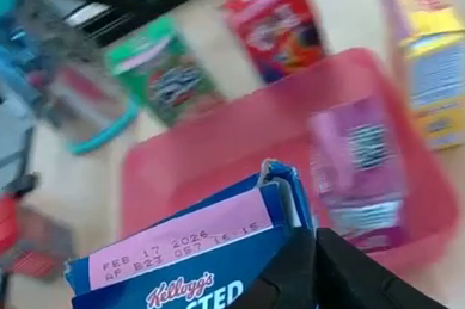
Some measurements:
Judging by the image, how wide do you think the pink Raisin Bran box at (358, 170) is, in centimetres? 4.7cm
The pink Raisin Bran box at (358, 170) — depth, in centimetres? 21.1cm
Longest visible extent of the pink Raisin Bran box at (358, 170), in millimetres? 93mm
